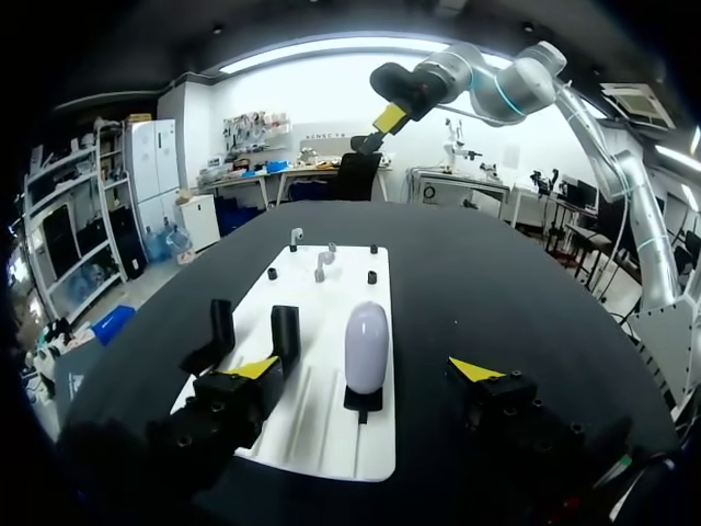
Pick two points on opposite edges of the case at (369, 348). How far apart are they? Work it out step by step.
True size ≈ 2.3 cm
Edge pixels: (344, 348), (388, 348)
Size in pixels = 388 - 344 = 44 px
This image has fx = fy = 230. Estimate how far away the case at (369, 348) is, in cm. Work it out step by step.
Distance from the camera = focal length × true size / size in pixels = 230 × 2.3 / 44 = 12.0 cm
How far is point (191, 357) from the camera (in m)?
0.12
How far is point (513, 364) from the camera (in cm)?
16.4
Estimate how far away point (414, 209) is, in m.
0.60
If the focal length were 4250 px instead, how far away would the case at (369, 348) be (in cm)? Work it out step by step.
Distance from the camera = focal length × true size / size in pixels = 4250 × 2.3 / 44 = 222.2 cm
